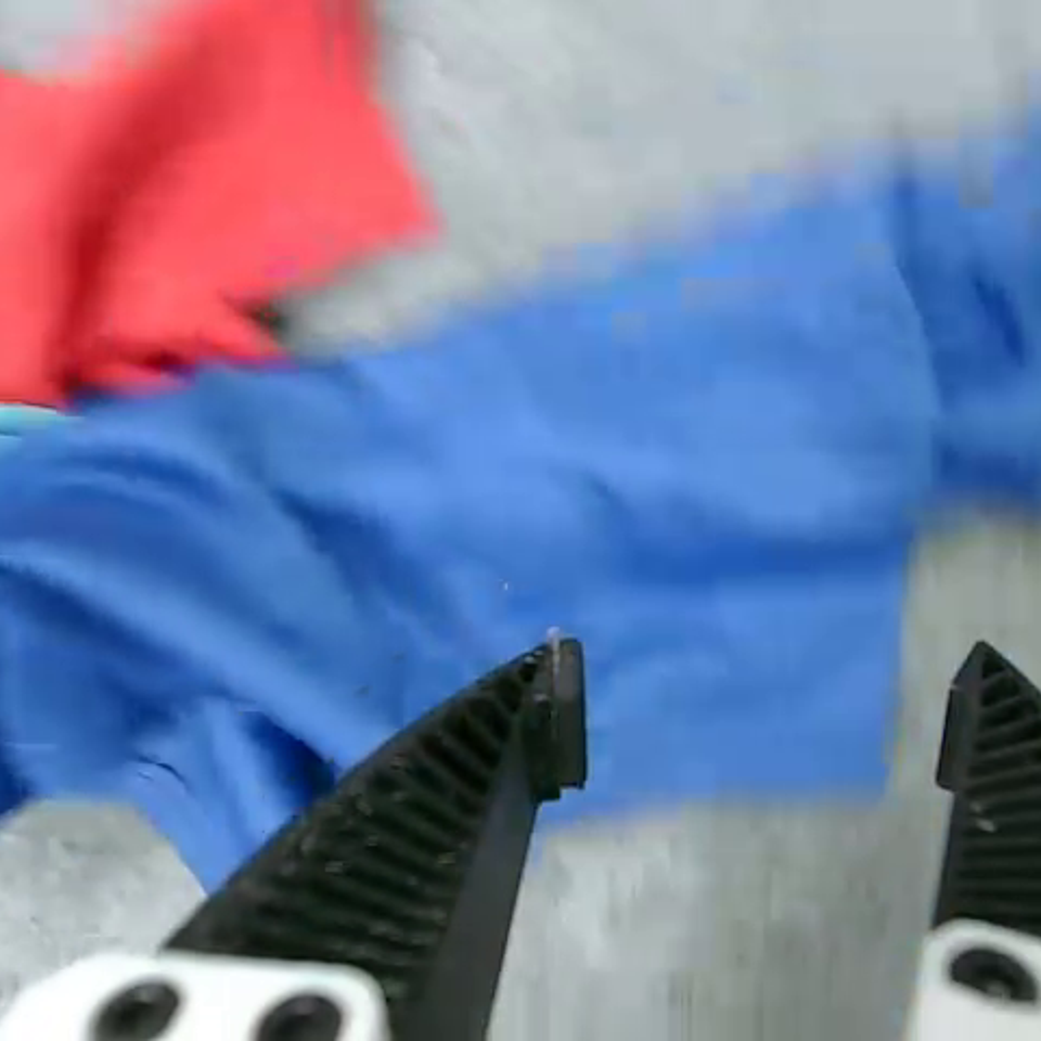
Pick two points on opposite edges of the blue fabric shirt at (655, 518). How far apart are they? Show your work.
Actual size: about 14.5 cm
Opposite edges: (578, 276), (744, 797)
Size in the image = sqrt((744 - 578)^2 + (797 - 276)^2) = 547 px
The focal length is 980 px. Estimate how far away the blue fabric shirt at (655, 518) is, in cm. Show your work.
Distance = focal length * actual size / size in the image = 980 * 14.5 / 547 = 26.0 cm
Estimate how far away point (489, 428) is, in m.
0.26
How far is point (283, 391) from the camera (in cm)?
25.2
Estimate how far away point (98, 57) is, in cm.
23.7
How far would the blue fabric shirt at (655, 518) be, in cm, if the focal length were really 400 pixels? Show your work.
Distance = focal length * actual size / size in the image = 400 * 14.5 / 547 = 10.6 cm
